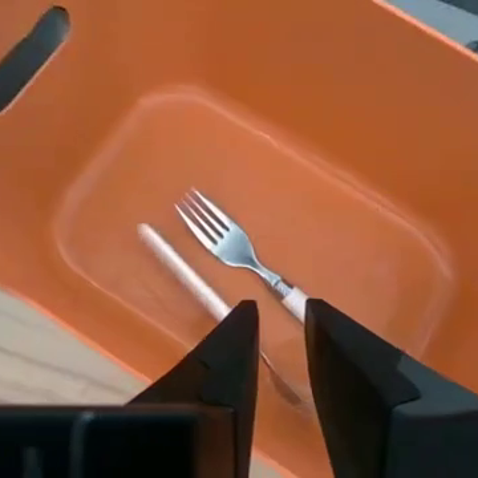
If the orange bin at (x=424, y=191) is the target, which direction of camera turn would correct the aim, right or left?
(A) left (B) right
(B)

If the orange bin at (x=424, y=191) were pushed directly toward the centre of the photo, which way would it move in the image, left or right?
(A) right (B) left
(B)

